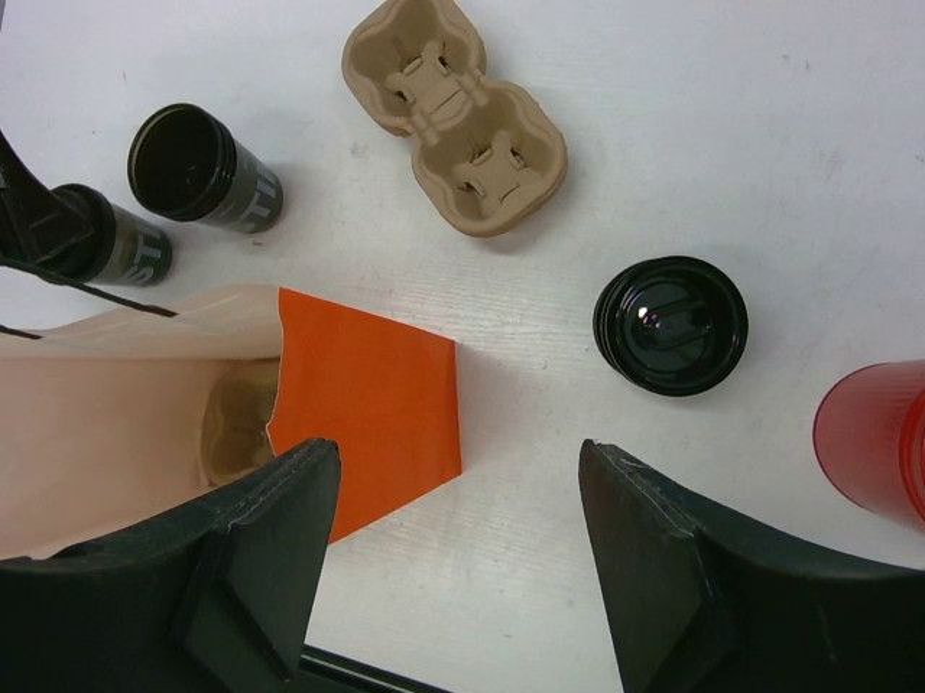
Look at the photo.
- If the red cup at pixel 869,432 is to end up where the round black plastic lid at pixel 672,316 is now, must it go left or right in the camera view?
[A] left
[B] right
- [A] left
- Suppose the round black plastic lid and the lidless black cup at pixel 191,172 swapped positions. From the camera's view, which side of the lidless black cup at pixel 191,172 would the round black plastic lid sit on, left or right?
[A] right
[B] left
- [B] left
- Which vertical edge of the picture, left or right, is furthest from the red cup at pixel 869,432?
[A] right
[B] left
- [B] left
